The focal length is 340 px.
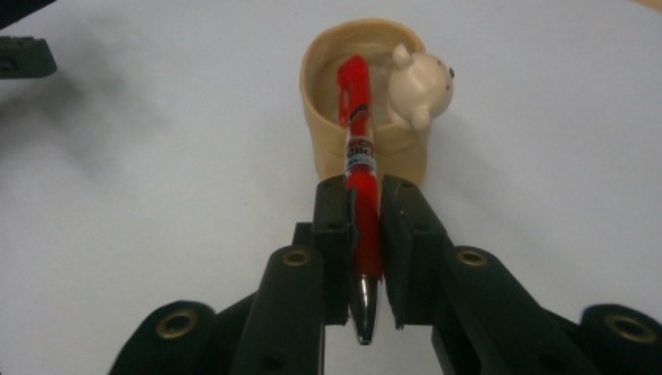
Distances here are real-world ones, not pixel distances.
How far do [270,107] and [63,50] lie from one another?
23.3 cm

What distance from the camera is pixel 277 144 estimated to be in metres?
0.251

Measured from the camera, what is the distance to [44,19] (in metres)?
0.356

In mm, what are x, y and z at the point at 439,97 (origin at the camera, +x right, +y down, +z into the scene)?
(43, -36, 135)

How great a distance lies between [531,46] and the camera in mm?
270

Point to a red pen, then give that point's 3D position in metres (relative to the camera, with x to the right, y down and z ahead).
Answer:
(361,177), at (0.009, -0.003, 0.100)

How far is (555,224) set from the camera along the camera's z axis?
204mm

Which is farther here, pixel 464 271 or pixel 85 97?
pixel 85 97

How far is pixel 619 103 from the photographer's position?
238 millimetres

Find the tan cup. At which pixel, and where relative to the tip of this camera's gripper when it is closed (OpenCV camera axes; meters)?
(328, 130), offset (-0.010, -0.033, 0.047)

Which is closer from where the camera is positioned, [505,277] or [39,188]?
[505,277]

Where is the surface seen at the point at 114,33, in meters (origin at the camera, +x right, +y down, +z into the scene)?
(-0.214, -0.152, 0.334)

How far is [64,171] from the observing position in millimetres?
260

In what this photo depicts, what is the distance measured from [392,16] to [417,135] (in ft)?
0.628

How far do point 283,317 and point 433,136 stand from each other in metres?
0.211

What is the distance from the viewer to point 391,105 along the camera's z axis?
0.474 feet

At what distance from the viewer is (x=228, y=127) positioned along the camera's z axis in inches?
10.39

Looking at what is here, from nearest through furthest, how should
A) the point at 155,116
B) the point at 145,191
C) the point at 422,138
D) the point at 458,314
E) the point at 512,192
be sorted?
1. the point at 458,314
2. the point at 422,138
3. the point at 512,192
4. the point at 145,191
5. the point at 155,116

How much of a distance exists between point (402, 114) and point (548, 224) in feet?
0.429
